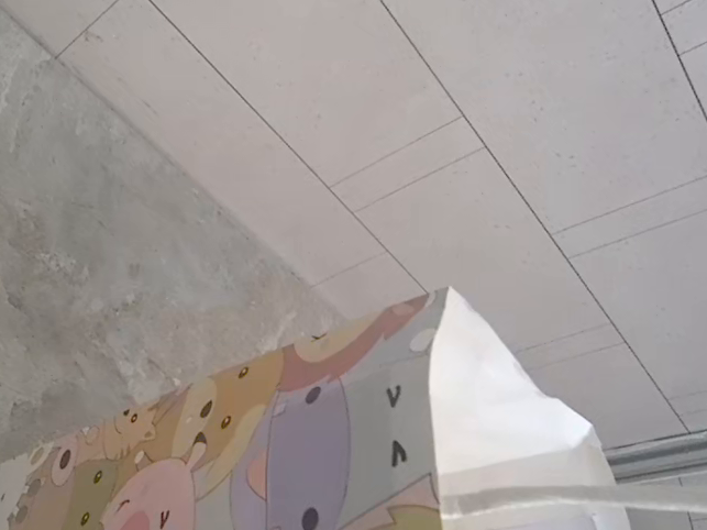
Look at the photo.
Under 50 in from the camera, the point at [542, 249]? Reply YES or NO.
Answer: YES
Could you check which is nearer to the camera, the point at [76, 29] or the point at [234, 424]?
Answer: the point at [234, 424]
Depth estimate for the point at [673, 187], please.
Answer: roughly 27.5 in
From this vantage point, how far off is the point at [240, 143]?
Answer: roughly 24.9 in
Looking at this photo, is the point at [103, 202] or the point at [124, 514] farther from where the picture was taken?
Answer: the point at [103, 202]
